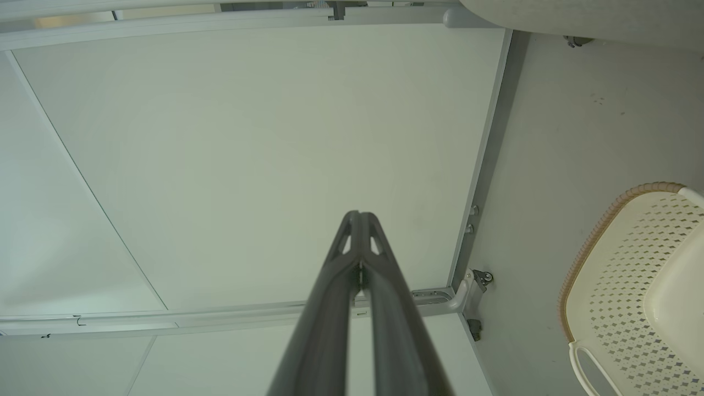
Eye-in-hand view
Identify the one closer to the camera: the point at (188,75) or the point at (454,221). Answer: The point at (188,75).
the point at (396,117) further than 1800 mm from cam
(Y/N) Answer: N.
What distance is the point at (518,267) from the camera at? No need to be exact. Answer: Roughly 769 mm.
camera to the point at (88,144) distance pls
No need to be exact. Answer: Roughly 714 mm.
